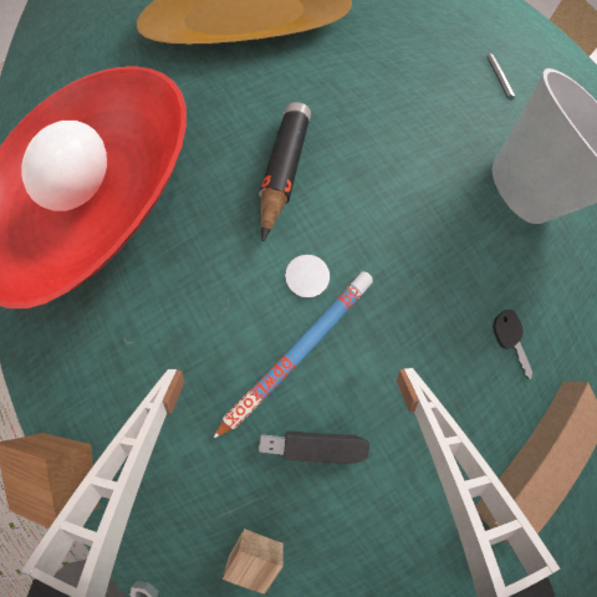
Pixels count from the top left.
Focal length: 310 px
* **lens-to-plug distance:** 0.132 metres
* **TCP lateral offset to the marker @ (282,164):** Left 0.004 metres
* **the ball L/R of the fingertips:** Left
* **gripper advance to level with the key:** 0.038 metres
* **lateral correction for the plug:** Right 0.012 metres
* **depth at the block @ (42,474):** 0.095 metres
